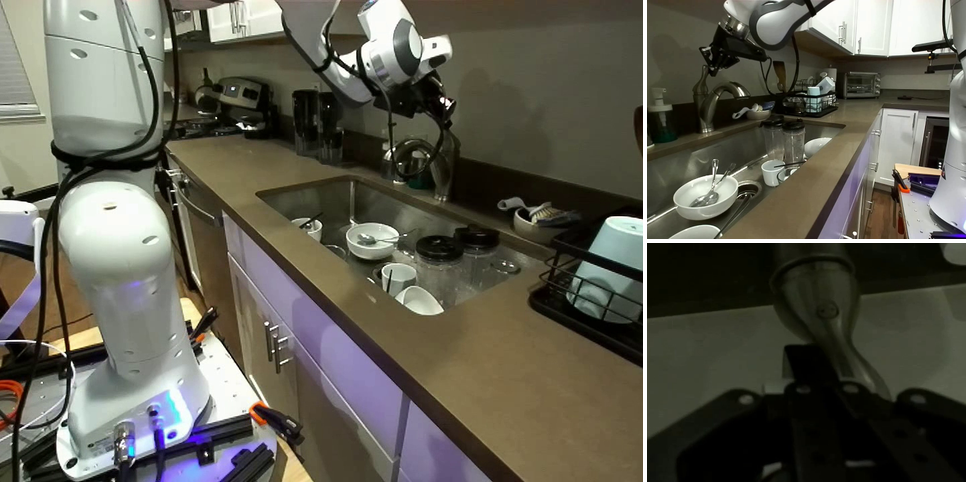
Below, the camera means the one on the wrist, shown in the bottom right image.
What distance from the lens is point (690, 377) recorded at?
0.326 meters

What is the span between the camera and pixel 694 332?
337 millimetres

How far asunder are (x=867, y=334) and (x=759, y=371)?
3.68 inches

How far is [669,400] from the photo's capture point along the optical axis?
32.0 centimetres

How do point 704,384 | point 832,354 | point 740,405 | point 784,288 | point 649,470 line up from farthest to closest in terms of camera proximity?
1. point 704,384
2. point 784,288
3. point 832,354
4. point 740,405
5. point 649,470

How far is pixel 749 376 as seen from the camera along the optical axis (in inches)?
13.00

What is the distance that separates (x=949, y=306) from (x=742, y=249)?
0.587ft

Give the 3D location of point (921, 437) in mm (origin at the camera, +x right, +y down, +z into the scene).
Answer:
(26, 18, 104)

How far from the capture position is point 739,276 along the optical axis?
0.348 meters

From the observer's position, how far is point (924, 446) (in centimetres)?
10.1

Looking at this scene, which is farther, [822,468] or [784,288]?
[784,288]

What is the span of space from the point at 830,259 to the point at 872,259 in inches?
5.40

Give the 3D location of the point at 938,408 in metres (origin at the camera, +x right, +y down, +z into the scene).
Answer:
(0.036, 0.013, 0.125)

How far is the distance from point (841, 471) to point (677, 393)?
258 millimetres

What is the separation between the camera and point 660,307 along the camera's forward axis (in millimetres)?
338

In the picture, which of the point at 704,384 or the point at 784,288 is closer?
the point at 784,288

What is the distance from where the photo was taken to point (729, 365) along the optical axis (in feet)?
1.087

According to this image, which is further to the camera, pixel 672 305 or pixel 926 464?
pixel 672 305

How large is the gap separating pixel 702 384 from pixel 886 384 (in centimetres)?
14.6

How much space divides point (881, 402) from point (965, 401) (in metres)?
0.232

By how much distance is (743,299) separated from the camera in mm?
345

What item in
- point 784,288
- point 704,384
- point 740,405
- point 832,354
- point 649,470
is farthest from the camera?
point 704,384

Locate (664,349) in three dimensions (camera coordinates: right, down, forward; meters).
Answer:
(-0.120, -0.010, 0.331)
